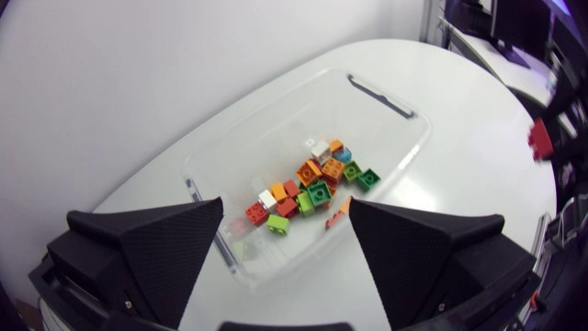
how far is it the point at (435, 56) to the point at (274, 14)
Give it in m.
0.627 m
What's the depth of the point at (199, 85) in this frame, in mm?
Around 502 mm.
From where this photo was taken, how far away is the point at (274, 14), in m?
Maybe 0.498 m.
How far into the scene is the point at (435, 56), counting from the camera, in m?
About 0.596 m from the camera.
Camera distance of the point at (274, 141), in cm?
Approximately 31.6 cm.
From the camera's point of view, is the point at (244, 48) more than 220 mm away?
Yep
